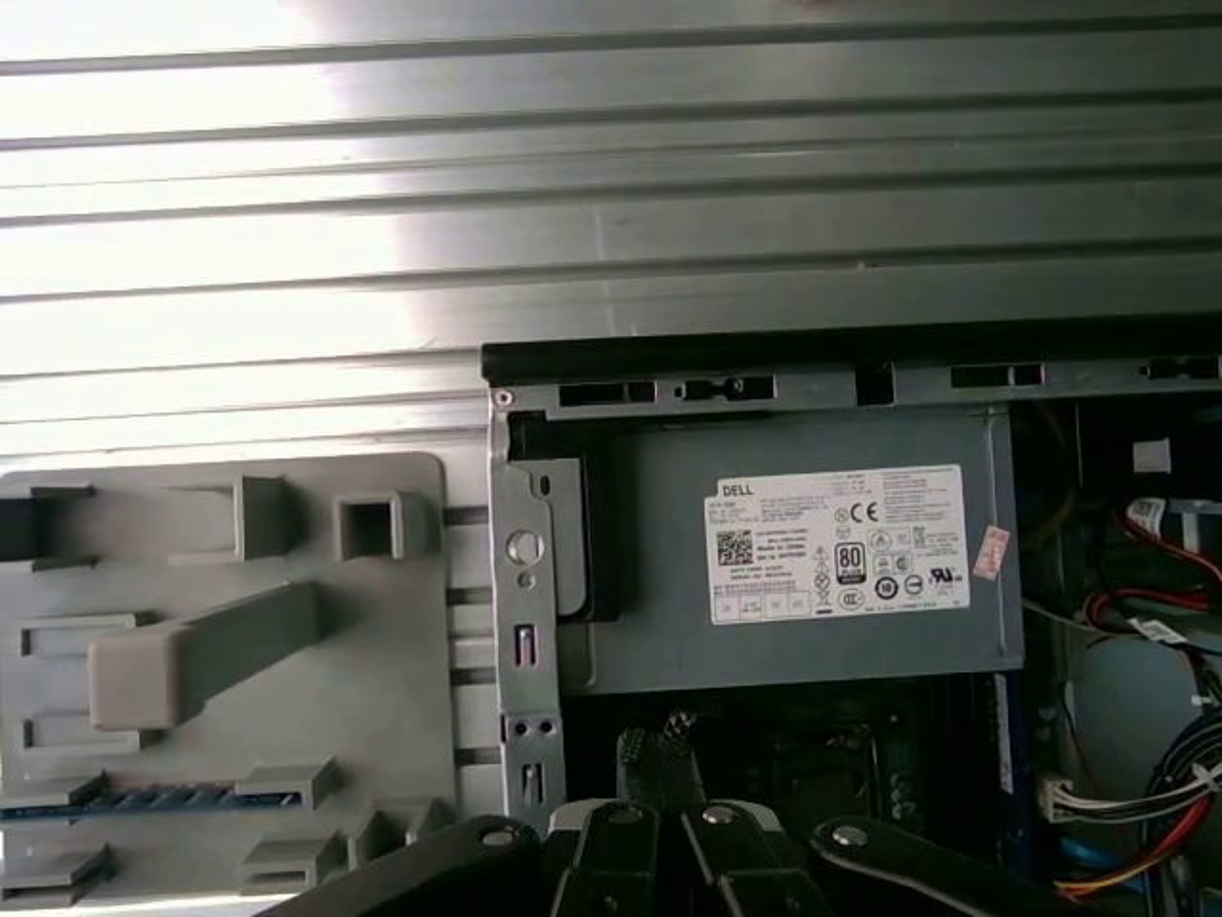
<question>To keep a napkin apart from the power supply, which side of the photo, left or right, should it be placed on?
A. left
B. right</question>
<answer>A. left</answer>
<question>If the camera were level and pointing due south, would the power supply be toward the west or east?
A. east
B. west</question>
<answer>B. west</answer>
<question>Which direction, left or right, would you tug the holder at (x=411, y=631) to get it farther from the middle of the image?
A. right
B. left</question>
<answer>B. left</answer>
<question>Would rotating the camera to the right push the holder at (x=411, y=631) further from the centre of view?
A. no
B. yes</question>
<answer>B. yes</answer>
